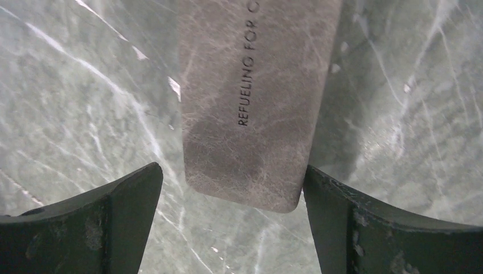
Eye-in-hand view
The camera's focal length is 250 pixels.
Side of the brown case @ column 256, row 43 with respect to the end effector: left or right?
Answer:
For the brown case, it's right.
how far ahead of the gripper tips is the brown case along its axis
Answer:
The brown case is 11 mm ahead.
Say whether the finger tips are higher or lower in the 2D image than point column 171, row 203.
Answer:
In the 2D image, the finger tips appear higher than point column 171, row 203.
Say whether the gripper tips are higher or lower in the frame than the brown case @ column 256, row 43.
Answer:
In the frame, the gripper tips appear lower than the brown case @ column 256, row 43.
